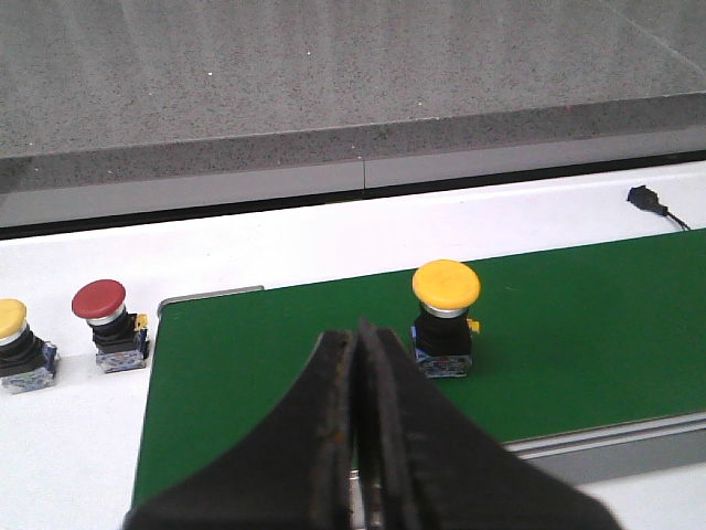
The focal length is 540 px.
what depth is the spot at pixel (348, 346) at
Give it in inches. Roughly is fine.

4 inches from the camera.

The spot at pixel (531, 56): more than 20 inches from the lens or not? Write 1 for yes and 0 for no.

1

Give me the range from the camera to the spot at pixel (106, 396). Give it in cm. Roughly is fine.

About 43 centimetres.

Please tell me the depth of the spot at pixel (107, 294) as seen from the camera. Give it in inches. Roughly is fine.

Roughly 16 inches from the viewpoint.

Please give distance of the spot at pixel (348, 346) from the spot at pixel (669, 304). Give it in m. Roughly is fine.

Somewhere around 0.35 metres.

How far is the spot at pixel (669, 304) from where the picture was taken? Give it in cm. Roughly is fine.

The spot at pixel (669, 304) sits about 38 centimetres away.

